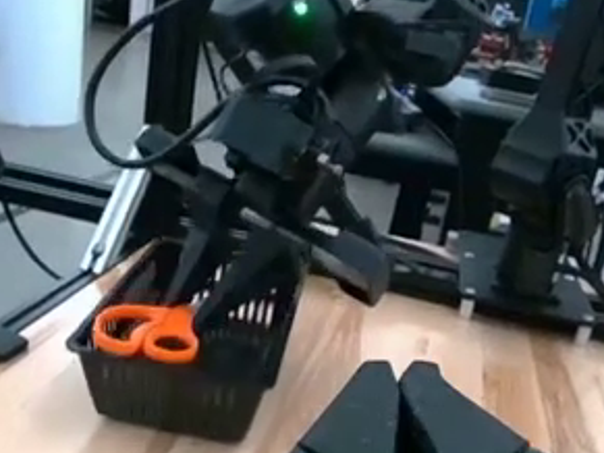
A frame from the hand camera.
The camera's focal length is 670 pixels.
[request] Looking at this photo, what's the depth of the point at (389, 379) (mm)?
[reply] The camera is 95 millimetres from the point at (389, 379).
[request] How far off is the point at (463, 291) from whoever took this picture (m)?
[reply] About 0.608 metres from the camera.
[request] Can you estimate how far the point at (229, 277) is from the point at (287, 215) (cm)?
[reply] It's about 5.0 centimetres.
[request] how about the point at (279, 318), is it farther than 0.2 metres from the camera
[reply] yes
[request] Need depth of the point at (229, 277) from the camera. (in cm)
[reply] Close to 39.9 centimetres.
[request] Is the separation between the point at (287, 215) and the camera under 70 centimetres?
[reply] yes
